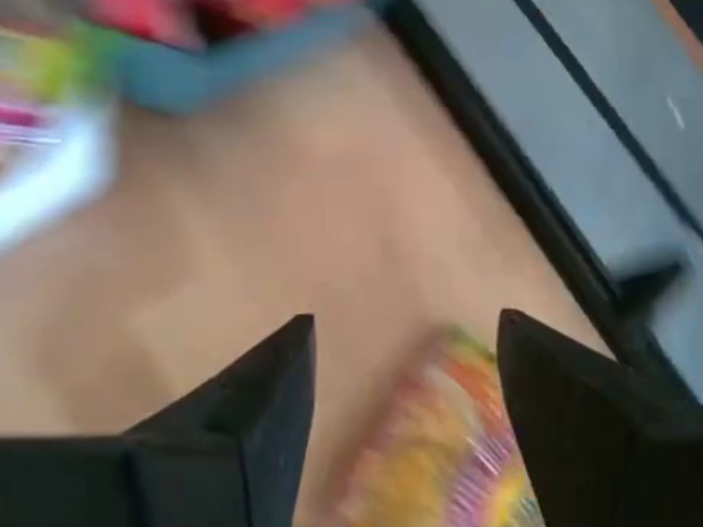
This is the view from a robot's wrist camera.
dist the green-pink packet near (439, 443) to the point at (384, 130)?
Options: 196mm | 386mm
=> 196mm
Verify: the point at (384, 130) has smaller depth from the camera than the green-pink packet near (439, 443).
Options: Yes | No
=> No
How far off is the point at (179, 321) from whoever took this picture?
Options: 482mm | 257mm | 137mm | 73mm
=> 257mm
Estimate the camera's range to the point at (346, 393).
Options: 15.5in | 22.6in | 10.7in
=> 10.7in
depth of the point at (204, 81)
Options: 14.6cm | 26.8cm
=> 26.8cm
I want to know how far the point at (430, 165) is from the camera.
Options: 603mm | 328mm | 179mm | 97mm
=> 328mm
